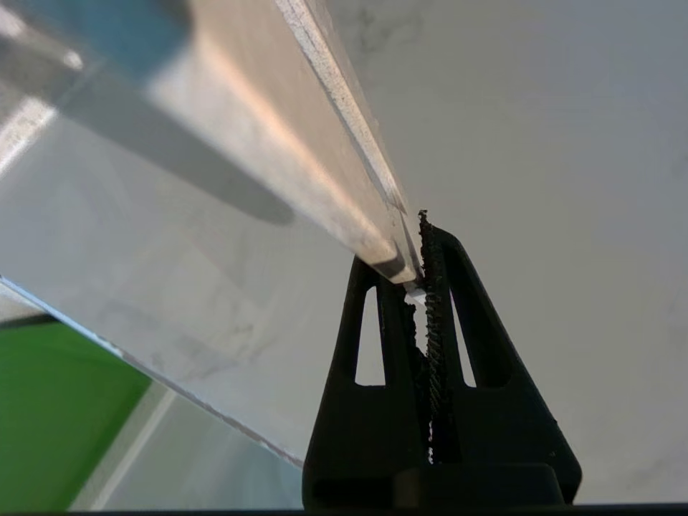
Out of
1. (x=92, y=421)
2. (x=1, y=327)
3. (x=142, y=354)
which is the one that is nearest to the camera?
(x=142, y=354)

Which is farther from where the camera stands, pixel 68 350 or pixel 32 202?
pixel 68 350

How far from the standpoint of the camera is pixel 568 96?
0.283m

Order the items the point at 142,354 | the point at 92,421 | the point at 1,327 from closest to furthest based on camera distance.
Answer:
the point at 142,354, the point at 1,327, the point at 92,421

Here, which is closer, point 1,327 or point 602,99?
point 602,99

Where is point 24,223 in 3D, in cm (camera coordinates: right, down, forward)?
(-18.2, -1.9, 26.7)

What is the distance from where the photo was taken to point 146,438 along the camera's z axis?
2.018 ft

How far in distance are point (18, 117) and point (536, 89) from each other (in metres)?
0.316

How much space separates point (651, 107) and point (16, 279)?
390mm

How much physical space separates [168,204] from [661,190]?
0.972 feet

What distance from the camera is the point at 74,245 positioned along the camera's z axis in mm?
263

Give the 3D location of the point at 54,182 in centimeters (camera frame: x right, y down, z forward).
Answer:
(-17.0, -4.4, 27.5)

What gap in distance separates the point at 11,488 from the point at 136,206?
15.39 inches

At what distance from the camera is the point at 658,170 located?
0.903 ft

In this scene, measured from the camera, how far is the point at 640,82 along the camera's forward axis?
28.2 cm

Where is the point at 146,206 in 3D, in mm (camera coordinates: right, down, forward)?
(-114, -30, 270)

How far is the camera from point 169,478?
2.007 ft

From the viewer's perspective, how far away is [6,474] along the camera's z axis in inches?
17.94

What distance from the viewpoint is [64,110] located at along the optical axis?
0.955 feet

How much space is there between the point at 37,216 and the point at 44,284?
4.2cm

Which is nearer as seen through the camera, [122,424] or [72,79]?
[72,79]

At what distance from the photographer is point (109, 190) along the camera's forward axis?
27.3 centimetres

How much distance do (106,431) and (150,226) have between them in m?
0.440
